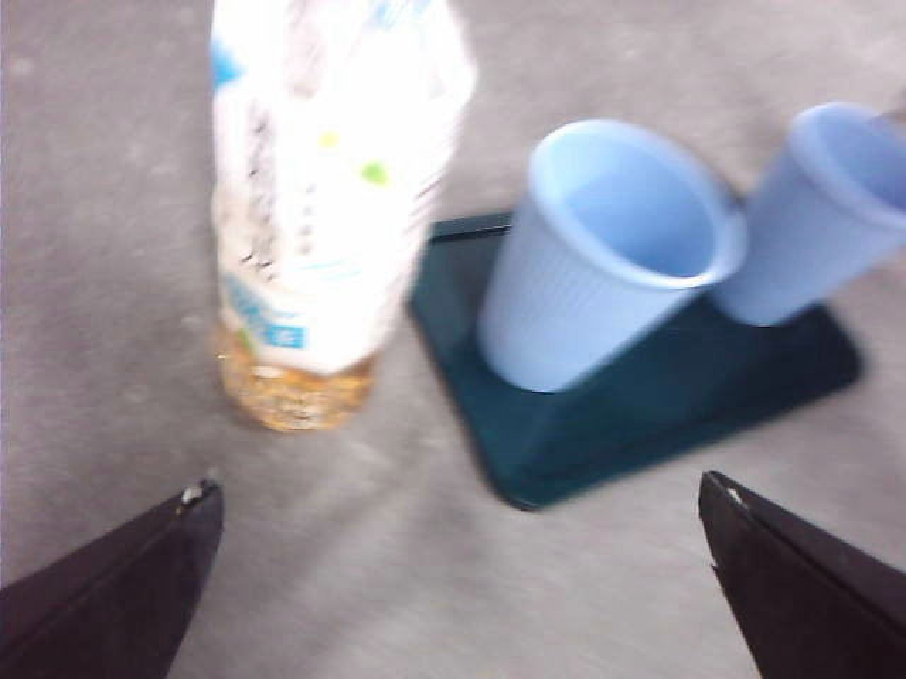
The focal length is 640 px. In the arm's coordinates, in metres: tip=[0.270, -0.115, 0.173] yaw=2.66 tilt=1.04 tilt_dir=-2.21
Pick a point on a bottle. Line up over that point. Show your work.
Bottle: pixel (341, 95)
Spot straight below the gripper: (371, 661)
Offset right in the picture ≈ -0.035 m
Offset up in the picture ≈ 0.078 m
Picture right, in the arm's axes = (cos(yaw), sin(yaw)) = (cos(2.66), sin(2.66)) = (-0.886, 0.463)
Picture up, in the arm's axes = (-sin(yaw), cos(yaw)) = (-0.463, -0.886)
Move = offset right · picture right + offset up · picture up = -0.035 · (-0.886, 0.463) + 0.078 · (-0.463, -0.886) = (-0.005, -0.085) m
Target = tip + move = (0.270, -0.115) + (-0.005, -0.085) = (0.265, -0.200) m
Distance to move = √((-0.005)² + (-0.085)²) = 0.085 m
Lined up before moving (within 0.02 m)? 0.085 ≥ 0.02, so no
